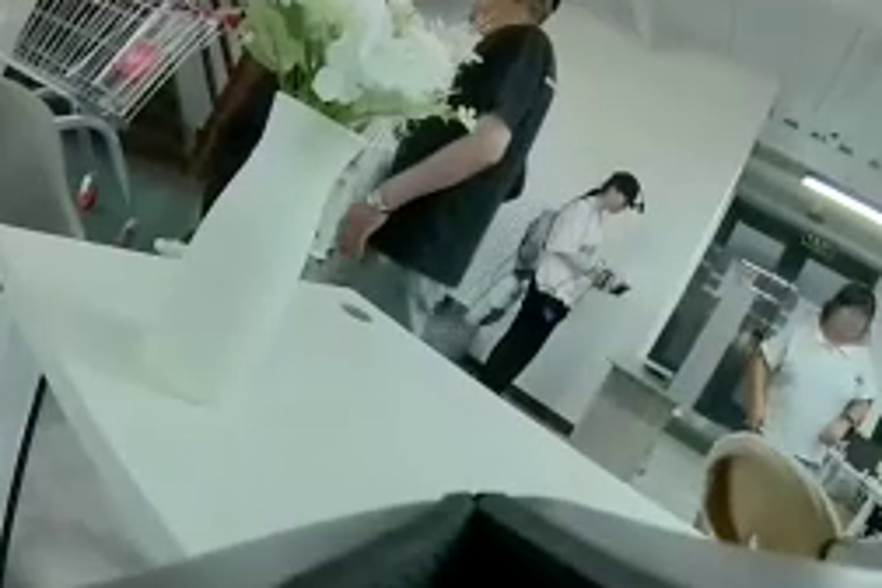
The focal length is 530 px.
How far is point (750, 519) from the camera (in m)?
0.306
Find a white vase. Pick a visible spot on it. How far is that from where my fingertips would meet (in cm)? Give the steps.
Where the fingertips would meet: at (498, 477), depth ≈ 11.0 cm
White vase: at (232, 285), depth ≈ 36.3 cm
Ahead = object depth - fingertip depth = 36.3 - 11.0 = 25.3 cm
Right of the fingertips ≈ -17.3 cm
Down from the fingertips ≈ -1.7 cm
Distance = √(ahead² + right² + down²) = √(25.3² + (-17.3)² + (-1.7)²) = 30.7 cm
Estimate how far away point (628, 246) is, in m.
3.381
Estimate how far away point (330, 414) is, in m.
0.465
